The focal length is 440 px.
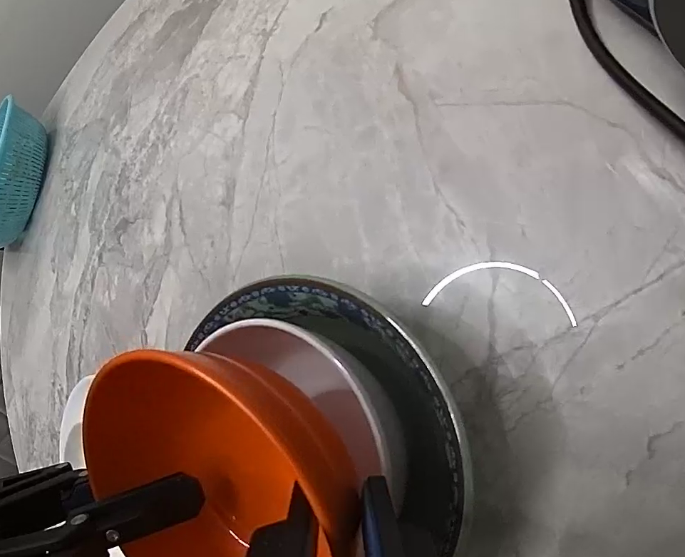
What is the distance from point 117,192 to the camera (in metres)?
0.36

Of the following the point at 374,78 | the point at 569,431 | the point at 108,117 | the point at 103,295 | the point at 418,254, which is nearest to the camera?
the point at 569,431

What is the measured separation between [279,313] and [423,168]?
93mm

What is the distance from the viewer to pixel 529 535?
0.14 metres

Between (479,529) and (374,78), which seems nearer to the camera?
(479,529)

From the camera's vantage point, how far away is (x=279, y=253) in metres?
0.24

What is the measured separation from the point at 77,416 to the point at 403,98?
13.66 inches

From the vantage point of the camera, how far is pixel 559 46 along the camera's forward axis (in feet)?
0.55

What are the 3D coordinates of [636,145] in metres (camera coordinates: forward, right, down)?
(0.146, 0.119, -0.063)

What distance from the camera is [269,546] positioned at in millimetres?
78

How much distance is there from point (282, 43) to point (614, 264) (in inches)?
9.48

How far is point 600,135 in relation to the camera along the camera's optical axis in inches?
6.09

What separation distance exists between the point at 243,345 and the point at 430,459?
79 millimetres

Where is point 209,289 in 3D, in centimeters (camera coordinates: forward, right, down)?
(26.5, -8.3, 0.5)

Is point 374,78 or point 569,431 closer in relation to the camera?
point 569,431

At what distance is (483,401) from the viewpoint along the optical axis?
0.17 meters

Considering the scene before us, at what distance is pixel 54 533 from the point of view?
0.10 metres

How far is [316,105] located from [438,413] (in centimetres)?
18.5

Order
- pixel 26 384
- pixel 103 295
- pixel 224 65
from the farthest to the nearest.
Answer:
pixel 26 384, pixel 103 295, pixel 224 65

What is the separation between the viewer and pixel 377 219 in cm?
20.6

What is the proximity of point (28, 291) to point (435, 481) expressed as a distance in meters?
0.59

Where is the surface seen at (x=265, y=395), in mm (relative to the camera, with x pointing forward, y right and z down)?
(102, -19, 28)
